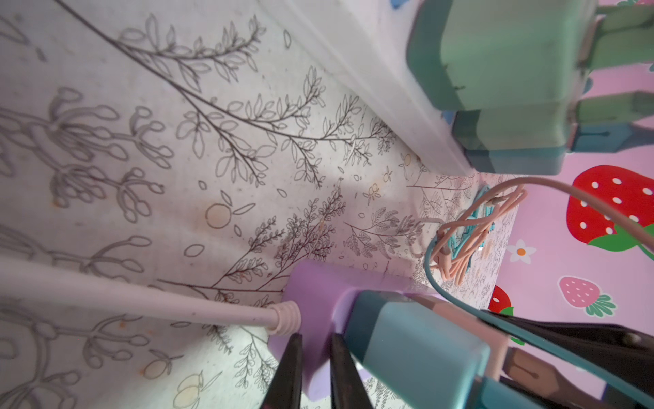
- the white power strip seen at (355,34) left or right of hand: right
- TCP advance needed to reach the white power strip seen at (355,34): 0.028 m
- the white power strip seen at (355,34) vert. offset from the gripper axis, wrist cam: 0.103 m up
